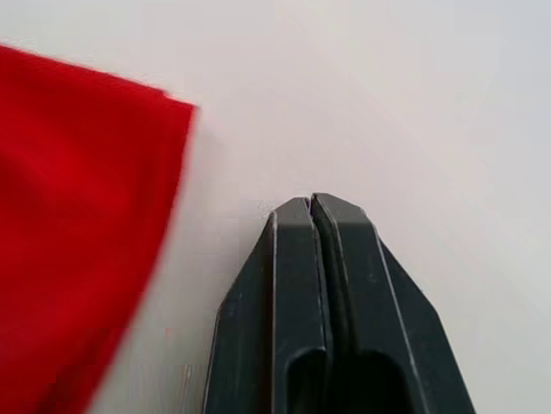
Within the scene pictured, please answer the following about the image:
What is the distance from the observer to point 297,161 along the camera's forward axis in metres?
0.114

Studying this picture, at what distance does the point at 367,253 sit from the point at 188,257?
4.2 centimetres

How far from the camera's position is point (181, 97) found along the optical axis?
11.6 centimetres

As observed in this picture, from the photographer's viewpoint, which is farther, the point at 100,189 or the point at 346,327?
the point at 100,189

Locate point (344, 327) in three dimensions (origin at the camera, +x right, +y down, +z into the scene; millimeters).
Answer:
(9, 16, 59)

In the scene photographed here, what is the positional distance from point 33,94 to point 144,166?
34mm

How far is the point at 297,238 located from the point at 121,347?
4.0 centimetres

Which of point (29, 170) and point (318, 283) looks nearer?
point (318, 283)

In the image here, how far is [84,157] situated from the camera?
0.329ft

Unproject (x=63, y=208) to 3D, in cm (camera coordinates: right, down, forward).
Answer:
(-4.5, 0.0, 9.4)

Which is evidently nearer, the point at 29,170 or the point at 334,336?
the point at 334,336

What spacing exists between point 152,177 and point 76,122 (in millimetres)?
24

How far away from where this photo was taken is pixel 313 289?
0.062 meters

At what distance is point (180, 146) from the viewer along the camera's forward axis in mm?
102

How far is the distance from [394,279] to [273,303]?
0.74 inches

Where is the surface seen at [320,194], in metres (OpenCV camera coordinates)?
(0.008, -0.002, 0.083)

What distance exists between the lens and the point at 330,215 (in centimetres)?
7.5

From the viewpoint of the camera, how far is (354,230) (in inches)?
2.80

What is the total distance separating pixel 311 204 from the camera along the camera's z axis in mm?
83

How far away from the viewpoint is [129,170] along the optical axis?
100 mm
